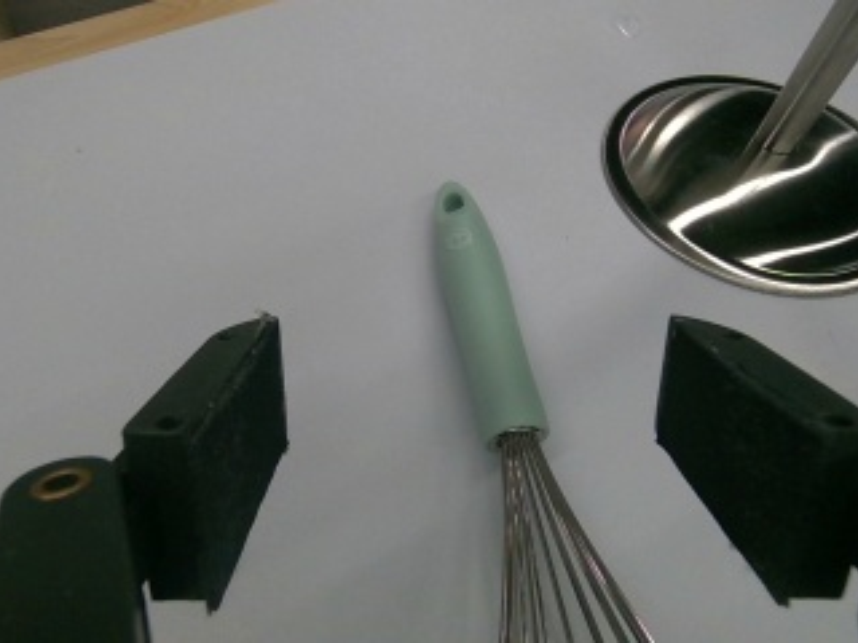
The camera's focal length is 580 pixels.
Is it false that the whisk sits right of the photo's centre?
no

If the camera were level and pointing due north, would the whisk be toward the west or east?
east

